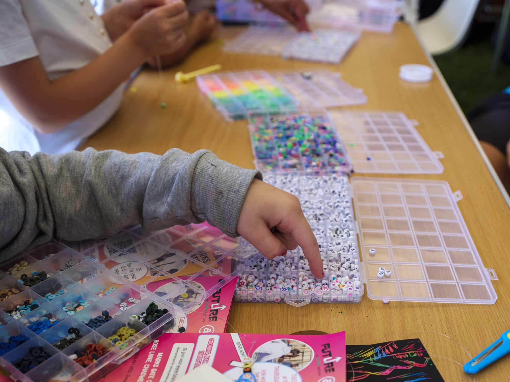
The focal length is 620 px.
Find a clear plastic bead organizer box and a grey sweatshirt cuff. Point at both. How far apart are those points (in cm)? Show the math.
Clear plastic bead organizer box: at (276, 91), depth ≈ 99.1 cm
Grey sweatshirt cuff: at (220, 192), depth ≈ 65.7 cm
Offset across the image ≈ 17.6 cm
Depth offset = 99.1 − 65.7 = 33.4 cm
Distance = √(offset across the image² + depth offset²) = √(17.6² + 33.4²) = 37.8 cm
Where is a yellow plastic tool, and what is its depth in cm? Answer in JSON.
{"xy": [196, 73], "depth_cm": 106.5}
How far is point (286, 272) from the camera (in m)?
0.666
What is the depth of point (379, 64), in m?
1.100
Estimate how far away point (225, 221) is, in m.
0.661
